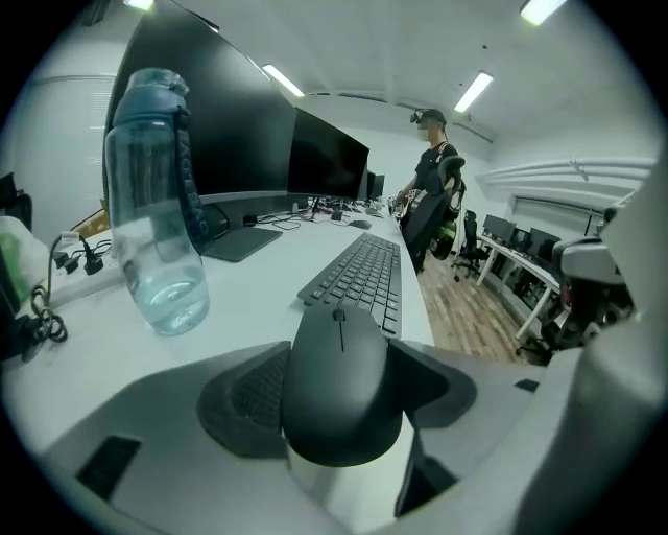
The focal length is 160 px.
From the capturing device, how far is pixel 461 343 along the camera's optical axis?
106.9 centimetres

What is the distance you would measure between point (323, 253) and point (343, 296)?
19.4 cm

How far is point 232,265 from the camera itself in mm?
262

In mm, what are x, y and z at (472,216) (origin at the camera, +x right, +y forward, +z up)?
(2256, 2108, 821)

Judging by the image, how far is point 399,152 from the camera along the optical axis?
3.072m

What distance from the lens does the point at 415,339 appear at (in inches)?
7.04

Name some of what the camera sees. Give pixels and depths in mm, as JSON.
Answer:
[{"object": "keyboard", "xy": [361, 277], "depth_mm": 257}, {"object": "desk", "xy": [249, 303], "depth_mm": 190}]

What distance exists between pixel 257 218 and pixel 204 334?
504 mm

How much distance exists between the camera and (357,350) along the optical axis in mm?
85

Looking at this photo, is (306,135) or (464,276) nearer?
(306,135)

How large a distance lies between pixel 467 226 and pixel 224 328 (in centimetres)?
318.2

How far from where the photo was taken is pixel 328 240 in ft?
1.559

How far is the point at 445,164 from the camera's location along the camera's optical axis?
464 mm

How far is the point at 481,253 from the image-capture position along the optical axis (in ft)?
7.142

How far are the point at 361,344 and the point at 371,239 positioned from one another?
1.360ft

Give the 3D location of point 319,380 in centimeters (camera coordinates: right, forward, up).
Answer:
(-0.9, 6.8, -5.7)

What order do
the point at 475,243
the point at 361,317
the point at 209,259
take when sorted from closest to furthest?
the point at 361,317 → the point at 209,259 → the point at 475,243

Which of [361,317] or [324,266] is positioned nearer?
[361,317]
